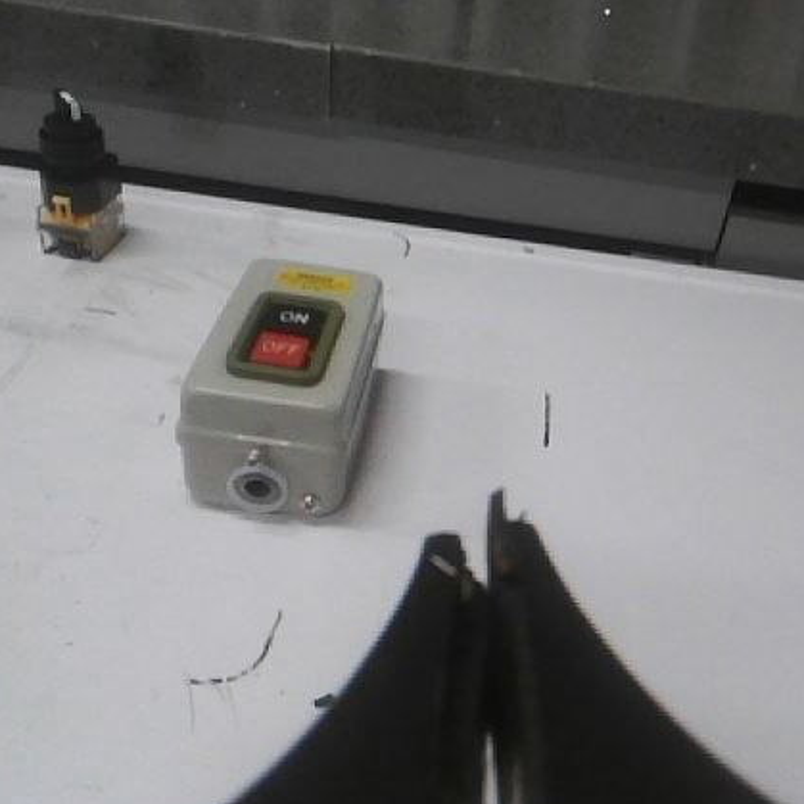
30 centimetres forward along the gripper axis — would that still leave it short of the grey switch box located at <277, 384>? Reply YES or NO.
NO
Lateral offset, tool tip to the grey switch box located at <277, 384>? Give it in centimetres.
6.5 centimetres left
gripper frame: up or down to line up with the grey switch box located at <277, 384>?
down
